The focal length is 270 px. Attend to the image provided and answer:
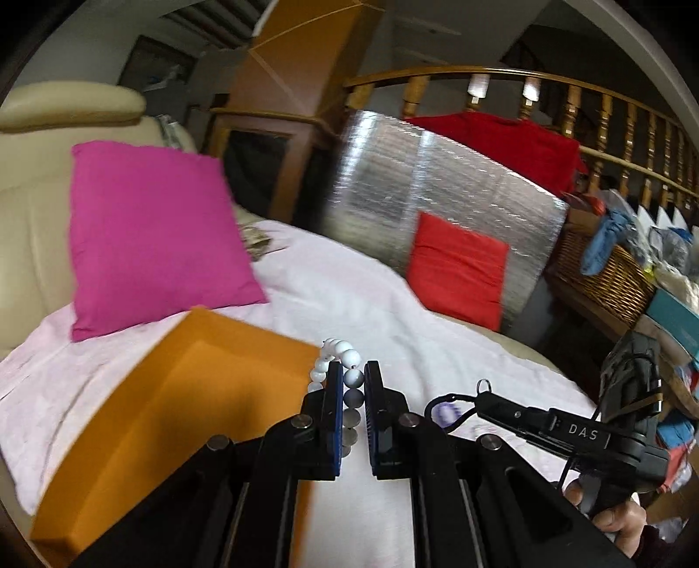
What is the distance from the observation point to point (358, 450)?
272 mm

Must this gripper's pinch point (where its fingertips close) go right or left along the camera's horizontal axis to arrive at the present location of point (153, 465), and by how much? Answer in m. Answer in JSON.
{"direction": "left", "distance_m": 0.183}

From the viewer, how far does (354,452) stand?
0.878 ft

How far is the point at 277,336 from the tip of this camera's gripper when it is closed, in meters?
0.203

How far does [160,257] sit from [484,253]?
1.022 metres

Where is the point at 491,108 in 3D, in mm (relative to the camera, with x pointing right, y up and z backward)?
(651, 876, -862)

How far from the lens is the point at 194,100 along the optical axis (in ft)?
9.564

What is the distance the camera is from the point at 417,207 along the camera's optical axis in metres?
1.003

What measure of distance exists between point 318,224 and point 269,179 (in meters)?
0.313

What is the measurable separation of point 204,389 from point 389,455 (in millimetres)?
274

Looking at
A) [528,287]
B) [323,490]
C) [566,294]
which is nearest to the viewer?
[323,490]

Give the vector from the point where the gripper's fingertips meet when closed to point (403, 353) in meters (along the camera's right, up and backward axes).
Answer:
(0.104, -0.067, -0.363)

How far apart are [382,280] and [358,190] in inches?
20.16

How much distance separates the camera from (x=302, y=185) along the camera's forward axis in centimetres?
90.1

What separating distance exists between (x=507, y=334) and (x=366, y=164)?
1005 millimetres

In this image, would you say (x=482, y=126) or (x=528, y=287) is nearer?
(x=482, y=126)

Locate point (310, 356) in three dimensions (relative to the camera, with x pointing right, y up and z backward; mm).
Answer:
(-47, -69, -321)

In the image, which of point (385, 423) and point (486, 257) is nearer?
point (385, 423)

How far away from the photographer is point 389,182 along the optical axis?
98.4 centimetres

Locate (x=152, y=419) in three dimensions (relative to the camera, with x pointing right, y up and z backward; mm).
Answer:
(-208, -126, -206)

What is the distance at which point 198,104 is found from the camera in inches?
120.73

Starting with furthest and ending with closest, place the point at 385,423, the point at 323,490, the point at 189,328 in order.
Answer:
1. the point at 189,328
2. the point at 323,490
3. the point at 385,423

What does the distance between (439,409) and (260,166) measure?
3.014ft

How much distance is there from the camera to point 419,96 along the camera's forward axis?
87.1cm

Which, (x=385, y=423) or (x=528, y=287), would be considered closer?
(x=385, y=423)

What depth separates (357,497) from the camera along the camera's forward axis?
0.711 ft

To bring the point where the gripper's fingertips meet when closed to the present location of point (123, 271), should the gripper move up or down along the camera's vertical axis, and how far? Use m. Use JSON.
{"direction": "up", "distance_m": 0.076}
